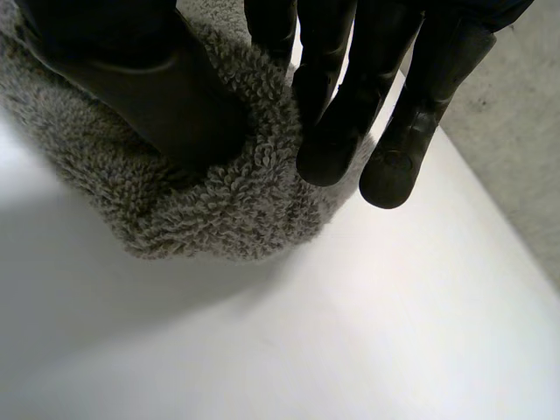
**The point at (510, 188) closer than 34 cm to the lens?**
No.

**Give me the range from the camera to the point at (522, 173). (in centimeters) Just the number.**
56.9

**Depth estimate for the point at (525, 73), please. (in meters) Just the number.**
0.553

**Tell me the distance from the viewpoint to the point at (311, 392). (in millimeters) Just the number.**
215

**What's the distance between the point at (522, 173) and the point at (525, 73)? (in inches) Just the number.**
6.4

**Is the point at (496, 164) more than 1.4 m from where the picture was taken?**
No.

